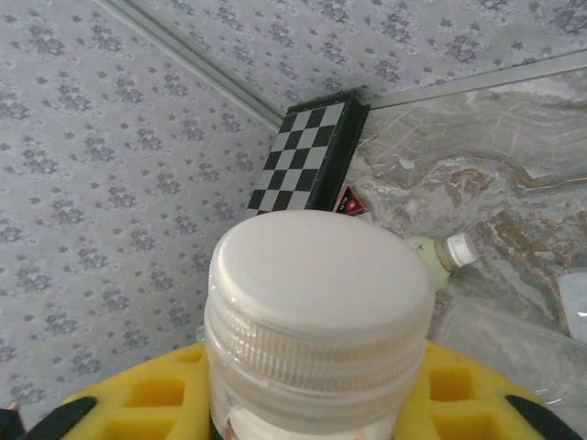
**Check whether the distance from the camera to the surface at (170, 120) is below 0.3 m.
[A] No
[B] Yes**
A

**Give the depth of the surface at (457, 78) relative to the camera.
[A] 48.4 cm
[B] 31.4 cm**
A

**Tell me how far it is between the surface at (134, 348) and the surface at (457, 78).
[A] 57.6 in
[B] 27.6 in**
B

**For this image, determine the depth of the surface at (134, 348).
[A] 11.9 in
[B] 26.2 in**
B

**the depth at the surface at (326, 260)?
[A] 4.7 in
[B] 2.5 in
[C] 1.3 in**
B

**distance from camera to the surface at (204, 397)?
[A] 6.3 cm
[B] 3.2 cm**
A

